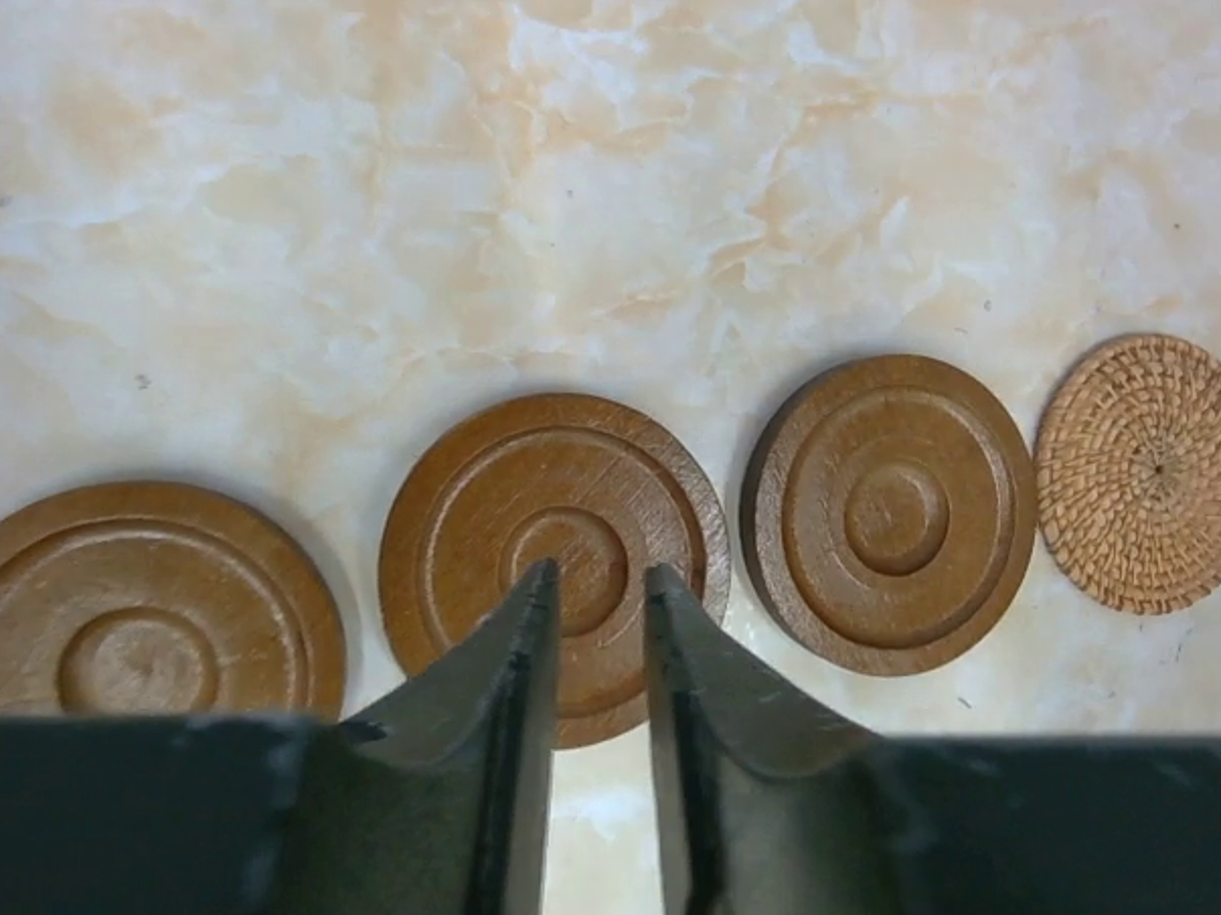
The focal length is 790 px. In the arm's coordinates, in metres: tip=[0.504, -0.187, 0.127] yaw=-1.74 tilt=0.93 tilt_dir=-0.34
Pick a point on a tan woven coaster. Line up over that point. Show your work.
Tan woven coaster: pixel (1138, 426)
Where the gripper would land: (535, 558)
Error right in the picture ≈ 0.231 m
Error up in the picture ≈ 0.045 m
Picture right, in the arm's axes = (cos(yaw), sin(yaw)) = (cos(-1.74), sin(-1.74)) = (-0.168, -0.986)
Picture up, in the arm's axes = (-sin(yaw), cos(yaw)) = (0.986, -0.168)
Move = error right * picture right + error up * picture up = 0.231 * (-0.168, -0.986) + 0.045 * (0.986, -0.168) = (0.006, -0.235) m
New position = tip + move = (0.504, -0.187) + (0.006, -0.235) = (0.510, -0.422) m
Length of the move = sqrt(0.006^2 + (-0.235)^2) = 0.235 m
Already lined up (within 0.02 m)? 0.235 >= 0.02, so no
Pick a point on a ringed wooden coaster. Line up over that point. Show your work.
Ringed wooden coaster: pixel (148, 598)
Where the gripper would land: (535, 558)
Error right in the picture ≈ -0.109 m
Error up in the picture ≈ -0.008 m
Picture right, in the arm's axes = (cos(yaw), sin(yaw)) = (cos(-1.74), sin(-1.74)) = (-0.168, -0.986)
Picture up, in the arm's axes = (-sin(yaw), cos(yaw)) = (0.986, -0.168)
Move = error right * picture right + error up * picture up = -0.109 * (-0.168, -0.986) + (-0.008) * (0.986, -0.168) = (0.010, 0.109) m
New position = tip + move = (0.504, -0.187) + (0.010, 0.109) = (0.514, -0.078) m
Length of the move = sqrt(0.010^2 + 0.109^2) = 0.109 m
Already lined up (within 0.02 m)? 0.109 >= 0.02, so no
